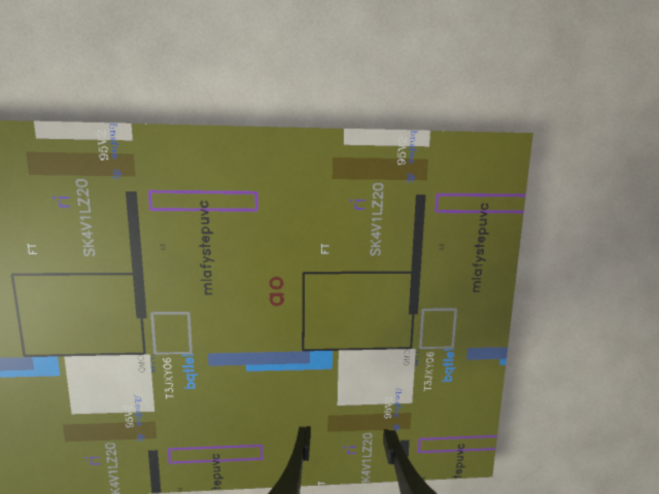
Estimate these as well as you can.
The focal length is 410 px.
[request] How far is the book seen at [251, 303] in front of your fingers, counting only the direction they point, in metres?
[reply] 0.026 m
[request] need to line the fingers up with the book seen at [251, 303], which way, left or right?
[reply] left
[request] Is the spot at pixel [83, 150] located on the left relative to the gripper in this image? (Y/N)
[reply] Y
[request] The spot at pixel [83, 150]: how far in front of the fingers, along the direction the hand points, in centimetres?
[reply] 1.2 cm
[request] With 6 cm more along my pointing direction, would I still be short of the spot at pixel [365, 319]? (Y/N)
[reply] N
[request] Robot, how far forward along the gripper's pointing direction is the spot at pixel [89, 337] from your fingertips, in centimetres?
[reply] 2.3 cm
